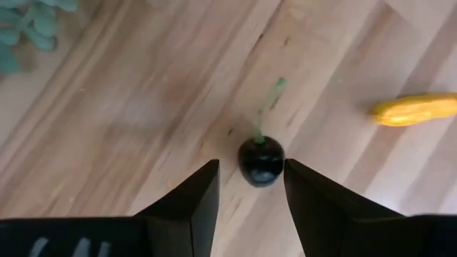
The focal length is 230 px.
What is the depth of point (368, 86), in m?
0.133
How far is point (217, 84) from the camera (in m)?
0.118
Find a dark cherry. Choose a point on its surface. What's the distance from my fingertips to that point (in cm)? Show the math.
Where the fingertips would meet: pixel (255, 168), depth ~ 10.9 cm
Dark cherry: pixel (260, 156), depth ~ 10.8 cm
Ahead = object depth - fingertip depth = 10.8 - 10.9 = -0.1 cm
Right of the fingertips ~ 0.3 cm
Down from the fingertips ~ -0.6 cm
Distance = sqrt(ahead**2 + right**2 + down**2) = sqrt((-0.1)**2 + 0.3**2 + (-0.6)**2) = 0.7 cm
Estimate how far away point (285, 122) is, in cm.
12.7
